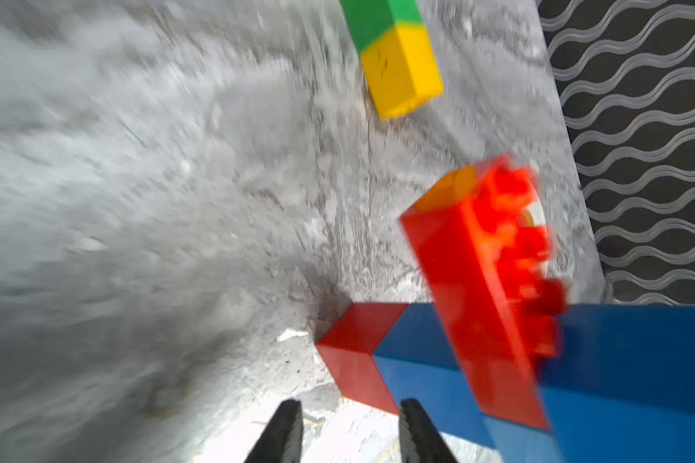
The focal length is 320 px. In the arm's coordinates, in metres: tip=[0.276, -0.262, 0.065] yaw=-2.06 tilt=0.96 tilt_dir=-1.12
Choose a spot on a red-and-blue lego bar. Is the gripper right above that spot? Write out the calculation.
Red-and-blue lego bar: pixel (651, 405)
Going straight down, the gripper lands at: (273, 393)
Offset right in the image ≈ 0.024 m
Offset up in the image ≈ 0.010 m, after correcting for the viewing angle (in raw pixels, the point is below the landing spot)
Image right, in the arm's axes = (cos(yaw), sin(yaw)) = (cos(-2.06), sin(-2.06)) = (-0.470, -0.883)
Image up, in the arm's axes = (-sin(yaw), cos(yaw)) = (0.883, -0.470)
Move = offset right * image right + offset up * image up = 0.024 * (-0.470, -0.883) + 0.010 * (0.883, -0.470) = (-0.002, -0.026) m
New position = tip + move = (0.276, -0.262) + (-0.002, -0.026) = (0.274, -0.288) m
Length of the move = sqrt((-0.002)^2 + (-0.026)^2) = 0.026 m
Lined up (within 0.02 m)? 0.026 >= 0.02, so no
